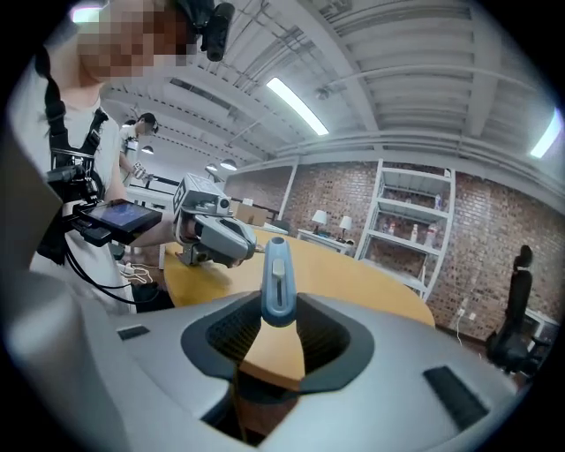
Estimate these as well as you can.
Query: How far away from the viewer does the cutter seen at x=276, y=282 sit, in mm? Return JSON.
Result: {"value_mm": 113}
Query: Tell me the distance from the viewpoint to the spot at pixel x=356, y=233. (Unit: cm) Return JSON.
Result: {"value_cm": 208.1}
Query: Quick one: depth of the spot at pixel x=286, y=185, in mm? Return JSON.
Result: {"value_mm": 3517}
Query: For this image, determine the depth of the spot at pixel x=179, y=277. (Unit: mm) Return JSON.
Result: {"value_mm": 182}
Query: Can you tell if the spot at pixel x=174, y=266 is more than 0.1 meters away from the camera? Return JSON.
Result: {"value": true}
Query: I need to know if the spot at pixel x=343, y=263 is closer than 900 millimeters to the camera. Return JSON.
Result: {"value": true}
